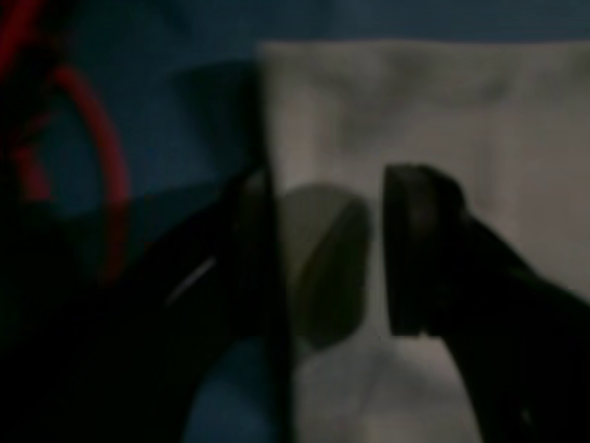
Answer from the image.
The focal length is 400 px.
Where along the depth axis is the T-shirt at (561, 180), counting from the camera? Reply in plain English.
Its depth is about 134 mm.

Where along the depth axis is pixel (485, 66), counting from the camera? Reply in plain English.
Its depth is about 129 mm.

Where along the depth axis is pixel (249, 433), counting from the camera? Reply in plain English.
Its depth is about 129 mm.

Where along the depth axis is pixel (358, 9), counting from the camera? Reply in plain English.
Its depth is about 124 mm.

